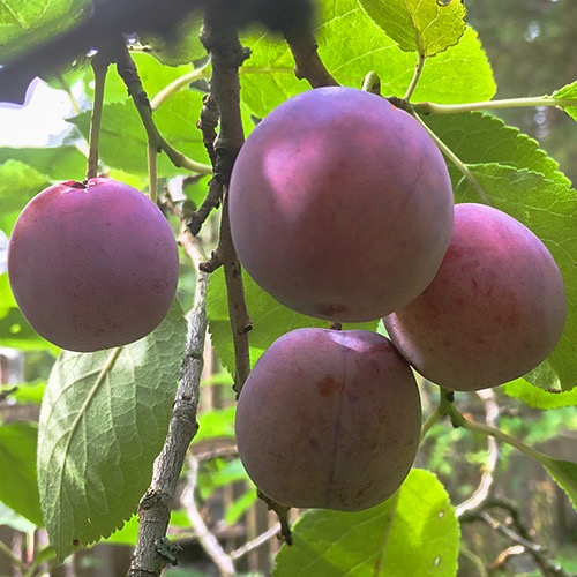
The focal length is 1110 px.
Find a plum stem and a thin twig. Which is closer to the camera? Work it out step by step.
Plum stem: pixel (97, 110), depth ≈ 26.4 cm
Thin twig: pixel (222, 171), depth ≈ 23.2 cm
Depths: 23.2 < 26.4
Closer to the camera: thin twig
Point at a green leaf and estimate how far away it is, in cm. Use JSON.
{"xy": [105, 433], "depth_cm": 29.5}
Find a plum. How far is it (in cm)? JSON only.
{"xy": [341, 204], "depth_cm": 18.8}
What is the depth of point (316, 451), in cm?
23.2
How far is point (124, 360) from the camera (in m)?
0.310
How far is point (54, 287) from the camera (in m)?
0.232
